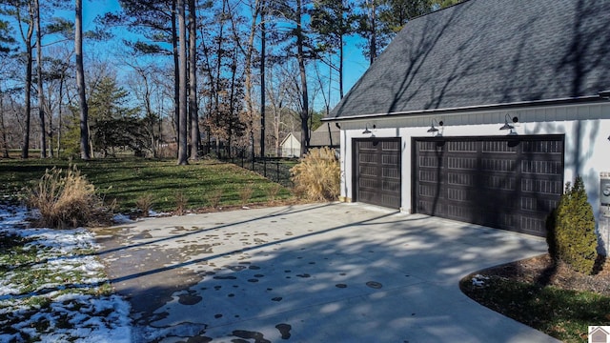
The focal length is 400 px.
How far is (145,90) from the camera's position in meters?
42.1

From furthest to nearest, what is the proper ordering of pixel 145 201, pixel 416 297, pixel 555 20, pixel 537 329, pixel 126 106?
pixel 126 106 > pixel 145 201 > pixel 555 20 > pixel 416 297 > pixel 537 329

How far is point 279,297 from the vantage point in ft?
15.3

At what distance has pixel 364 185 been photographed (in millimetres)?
11805

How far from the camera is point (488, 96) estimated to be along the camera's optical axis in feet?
26.1

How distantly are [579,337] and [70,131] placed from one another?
118 ft

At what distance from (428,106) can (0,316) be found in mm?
8410

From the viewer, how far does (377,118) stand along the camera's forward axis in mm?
10938

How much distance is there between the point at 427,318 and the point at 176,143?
107 ft

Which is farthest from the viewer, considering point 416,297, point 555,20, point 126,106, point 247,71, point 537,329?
point 126,106

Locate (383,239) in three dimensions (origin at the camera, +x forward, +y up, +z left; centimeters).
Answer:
(760, -129, -149)

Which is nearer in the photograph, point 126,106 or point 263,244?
point 263,244

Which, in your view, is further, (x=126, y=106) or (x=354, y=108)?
(x=126, y=106)

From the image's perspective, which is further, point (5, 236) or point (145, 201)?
point (145, 201)

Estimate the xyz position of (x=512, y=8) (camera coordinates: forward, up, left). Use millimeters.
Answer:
(10016, 4073, -5166)

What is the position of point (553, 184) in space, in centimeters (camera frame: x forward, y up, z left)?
(717, -23, -443)

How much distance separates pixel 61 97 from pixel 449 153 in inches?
1488

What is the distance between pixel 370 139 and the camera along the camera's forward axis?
1147 centimetres

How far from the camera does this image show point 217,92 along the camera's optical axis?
1017 inches

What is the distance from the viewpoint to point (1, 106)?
1500 inches

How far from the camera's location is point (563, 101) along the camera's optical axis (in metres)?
6.63

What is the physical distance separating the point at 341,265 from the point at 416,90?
19.4 feet

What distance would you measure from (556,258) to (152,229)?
24.4ft
